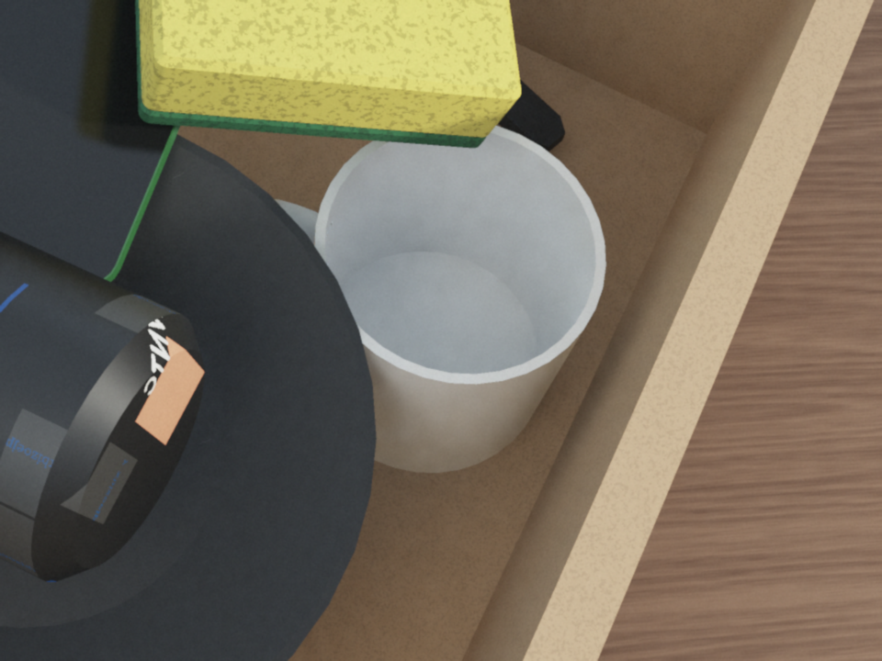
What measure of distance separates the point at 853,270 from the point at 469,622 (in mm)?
210

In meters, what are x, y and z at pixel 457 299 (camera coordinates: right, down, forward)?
(0.006, -0.011, 0.466)

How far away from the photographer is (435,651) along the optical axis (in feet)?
1.381

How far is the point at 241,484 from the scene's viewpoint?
0.359 m

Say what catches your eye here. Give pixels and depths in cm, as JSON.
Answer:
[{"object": "mug", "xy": [458, 287], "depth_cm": 46.8}]

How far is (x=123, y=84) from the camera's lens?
13.81 inches

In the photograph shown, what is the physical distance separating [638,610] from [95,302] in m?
0.243

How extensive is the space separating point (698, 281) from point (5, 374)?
15.5 centimetres

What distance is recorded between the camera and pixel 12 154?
1.103ft

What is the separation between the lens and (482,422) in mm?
397

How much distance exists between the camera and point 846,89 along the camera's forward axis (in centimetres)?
53.4

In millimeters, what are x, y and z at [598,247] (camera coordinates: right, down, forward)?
(47, -25, 382)

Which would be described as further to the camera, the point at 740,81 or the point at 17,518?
the point at 740,81

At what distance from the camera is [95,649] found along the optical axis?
336 mm

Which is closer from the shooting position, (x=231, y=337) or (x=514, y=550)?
(x=231, y=337)

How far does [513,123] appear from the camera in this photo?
49.2 centimetres

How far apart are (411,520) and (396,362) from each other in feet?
0.313

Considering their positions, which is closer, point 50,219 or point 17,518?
point 17,518
